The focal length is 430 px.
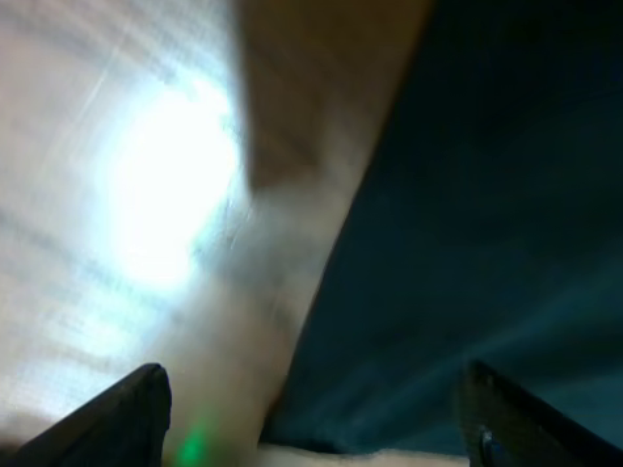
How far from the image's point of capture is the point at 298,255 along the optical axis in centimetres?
14.8

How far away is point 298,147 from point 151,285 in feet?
0.245

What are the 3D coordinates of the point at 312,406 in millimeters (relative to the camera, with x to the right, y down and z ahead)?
(1, 78, 191)

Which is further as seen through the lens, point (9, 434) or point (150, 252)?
point (9, 434)

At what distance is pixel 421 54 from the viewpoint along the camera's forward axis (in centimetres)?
11.4

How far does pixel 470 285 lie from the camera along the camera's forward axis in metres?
0.156

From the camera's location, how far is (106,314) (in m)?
0.161

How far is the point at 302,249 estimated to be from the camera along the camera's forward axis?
0.483 ft

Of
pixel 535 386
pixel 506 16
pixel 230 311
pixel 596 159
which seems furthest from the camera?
pixel 535 386

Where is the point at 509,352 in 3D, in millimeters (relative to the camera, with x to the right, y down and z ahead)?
(82, 49, 175)

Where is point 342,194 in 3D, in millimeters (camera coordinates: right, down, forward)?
(10, -12, 136)

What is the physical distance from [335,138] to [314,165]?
0.035 feet

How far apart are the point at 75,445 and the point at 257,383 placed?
125 mm

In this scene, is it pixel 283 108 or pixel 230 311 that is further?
pixel 230 311

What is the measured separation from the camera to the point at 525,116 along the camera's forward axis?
123mm

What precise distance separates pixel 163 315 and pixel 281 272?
50 millimetres

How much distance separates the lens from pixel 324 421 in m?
0.197

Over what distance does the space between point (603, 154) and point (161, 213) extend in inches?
5.52

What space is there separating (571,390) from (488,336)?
57 millimetres

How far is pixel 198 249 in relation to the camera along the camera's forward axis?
0.146 metres

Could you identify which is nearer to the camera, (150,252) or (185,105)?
(185,105)

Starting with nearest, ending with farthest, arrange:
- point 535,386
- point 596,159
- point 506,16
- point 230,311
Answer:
point 506,16, point 596,159, point 230,311, point 535,386

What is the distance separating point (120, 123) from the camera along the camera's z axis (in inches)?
4.85
